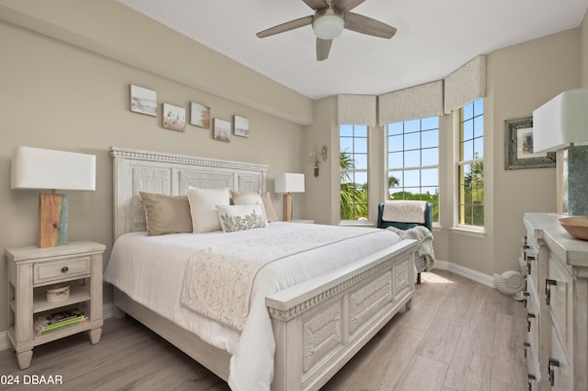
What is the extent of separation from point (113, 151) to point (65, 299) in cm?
130

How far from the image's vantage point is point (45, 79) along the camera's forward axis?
2.36 meters

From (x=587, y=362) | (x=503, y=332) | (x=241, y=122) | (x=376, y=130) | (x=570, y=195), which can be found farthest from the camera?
(x=376, y=130)

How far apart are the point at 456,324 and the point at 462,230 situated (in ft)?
6.23

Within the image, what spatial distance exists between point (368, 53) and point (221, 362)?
11.5 ft

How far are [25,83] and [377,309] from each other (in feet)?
10.7

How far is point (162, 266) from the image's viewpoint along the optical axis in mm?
1956

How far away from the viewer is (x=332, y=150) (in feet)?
16.2

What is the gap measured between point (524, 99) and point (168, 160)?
402cm

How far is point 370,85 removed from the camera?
443 centimetres

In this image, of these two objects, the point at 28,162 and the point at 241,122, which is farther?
the point at 241,122

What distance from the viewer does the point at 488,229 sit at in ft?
11.7

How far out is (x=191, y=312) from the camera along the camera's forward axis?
168 cm

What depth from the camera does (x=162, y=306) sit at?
188cm

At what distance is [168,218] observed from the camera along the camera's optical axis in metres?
2.62

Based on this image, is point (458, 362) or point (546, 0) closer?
point (458, 362)

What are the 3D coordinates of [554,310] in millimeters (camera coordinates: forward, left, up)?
(1043, -951, -421)

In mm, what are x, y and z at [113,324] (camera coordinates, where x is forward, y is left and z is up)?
(2542, 1591, -1136)

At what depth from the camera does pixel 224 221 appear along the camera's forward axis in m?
2.69

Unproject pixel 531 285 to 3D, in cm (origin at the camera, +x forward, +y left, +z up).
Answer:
(162, -134, -51)

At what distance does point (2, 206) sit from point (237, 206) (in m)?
1.77

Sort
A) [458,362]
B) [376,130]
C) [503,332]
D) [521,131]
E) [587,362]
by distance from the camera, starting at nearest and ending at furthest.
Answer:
[587,362]
[458,362]
[503,332]
[521,131]
[376,130]
